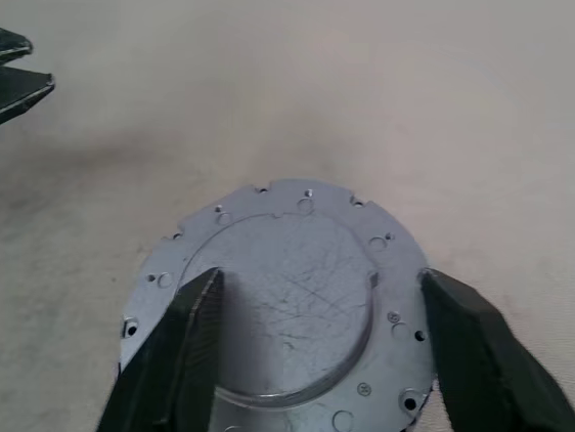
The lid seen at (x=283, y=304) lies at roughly 98 millimeters from the camera.
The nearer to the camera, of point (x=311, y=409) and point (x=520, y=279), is point (x=311, y=409).
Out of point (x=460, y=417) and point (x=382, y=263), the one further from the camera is point (x=382, y=263).
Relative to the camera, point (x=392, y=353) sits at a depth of 91 millimeters.
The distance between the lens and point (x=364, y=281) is 100 millimeters.
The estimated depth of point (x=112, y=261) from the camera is 176 millimeters.
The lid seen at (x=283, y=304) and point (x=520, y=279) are 97 millimeters apart.
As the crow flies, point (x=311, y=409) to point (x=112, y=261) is 125 millimeters.
